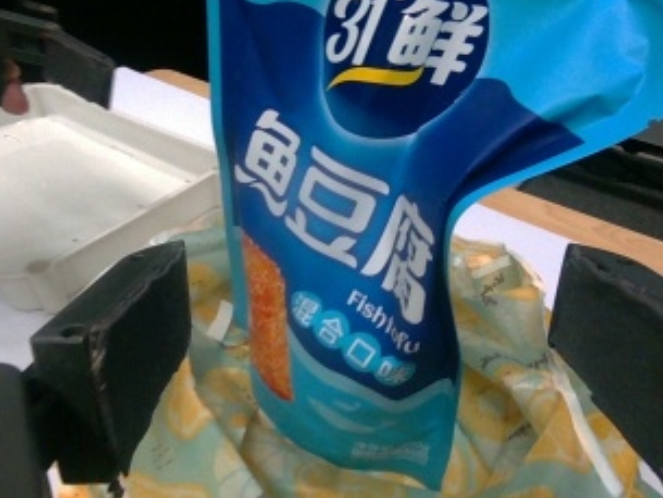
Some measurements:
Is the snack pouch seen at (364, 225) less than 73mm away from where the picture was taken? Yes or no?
No
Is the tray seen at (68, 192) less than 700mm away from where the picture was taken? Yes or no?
Yes
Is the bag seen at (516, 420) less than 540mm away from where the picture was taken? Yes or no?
Yes
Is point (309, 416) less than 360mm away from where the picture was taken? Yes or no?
Yes
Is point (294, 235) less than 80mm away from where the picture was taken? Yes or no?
No
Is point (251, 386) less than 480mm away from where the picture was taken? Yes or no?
Yes
